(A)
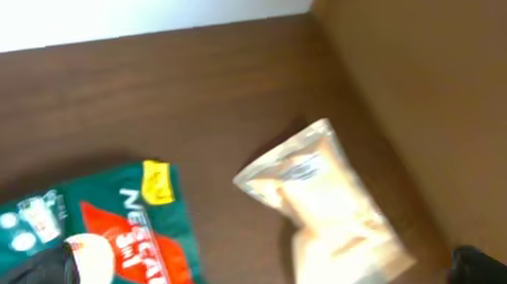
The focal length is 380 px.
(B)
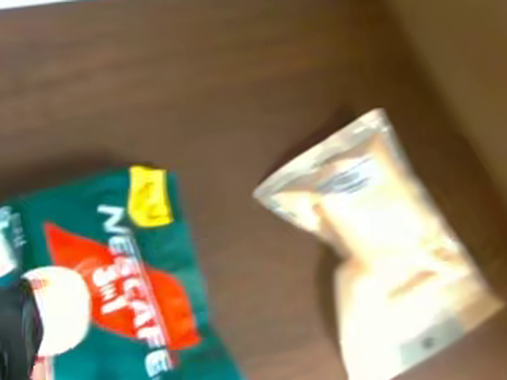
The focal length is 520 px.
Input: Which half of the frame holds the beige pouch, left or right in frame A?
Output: right
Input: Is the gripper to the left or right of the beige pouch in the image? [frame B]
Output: left
